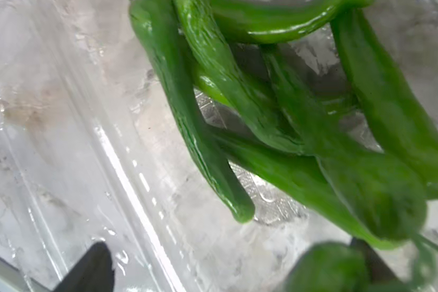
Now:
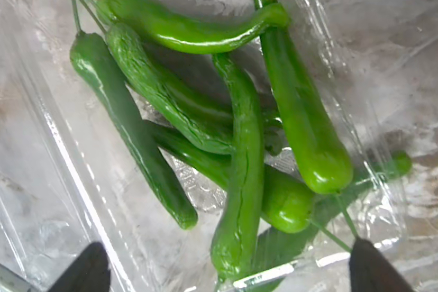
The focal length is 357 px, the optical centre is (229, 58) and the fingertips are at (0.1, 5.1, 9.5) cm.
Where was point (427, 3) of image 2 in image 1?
out of view
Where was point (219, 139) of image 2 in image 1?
[291, 137]
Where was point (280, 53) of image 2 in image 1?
[356, 37]
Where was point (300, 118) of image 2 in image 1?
[389, 109]
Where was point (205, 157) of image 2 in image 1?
[271, 162]
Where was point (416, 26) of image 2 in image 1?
out of view
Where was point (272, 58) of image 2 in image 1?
[347, 44]
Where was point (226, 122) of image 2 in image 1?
[297, 118]
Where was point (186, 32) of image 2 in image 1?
[246, 19]
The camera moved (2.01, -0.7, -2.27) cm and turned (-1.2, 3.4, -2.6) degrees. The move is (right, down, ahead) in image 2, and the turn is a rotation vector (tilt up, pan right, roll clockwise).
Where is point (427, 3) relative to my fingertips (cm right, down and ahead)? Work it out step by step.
Same point in image 1: out of view, so can't triangulate
Depth ≈ 17.6 cm
Right of the camera ≈ 9.7 cm
Down from the camera ≈ -2.5 cm
Offset = (right, down, depth) - fingertips = (9.7, -2.5, 17.6) - (0.1, 5.1, 9.5) = (9.6, -7.6, 8.1) cm
Would the fingertips close on that exact spot? no
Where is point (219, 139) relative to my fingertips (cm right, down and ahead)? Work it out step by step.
Same point in image 1: (291, 137)
Lens distortion: small
Without the rotation = (291, 137) rotated by (1.2, -3.4, 2.6) degrees = (266, 131)
Disparity in x = 266 - 219 = 47 px
Pixels from centre = 266 - 229 = 37 px
Depth = (focal length · move right - pixels from centre · move ahead) / disparity = (357 · 2.01 - 37 · (-2.27)) / 47 = (717.57 - (-83.99)) / 47 = 801.56 / 47 = 17.1 cm
Right of the camera ≈ -0.5 cm
Down from the camera ≈ 3.6 cm
Offset = (right, down, depth) - fingertips = (-0.5, 3.6, 17.1) - (0.1, 5.1, 9.5) = (-0.6, -1.5, 7.6) cm
Would the fingertips close on that exact spot? no
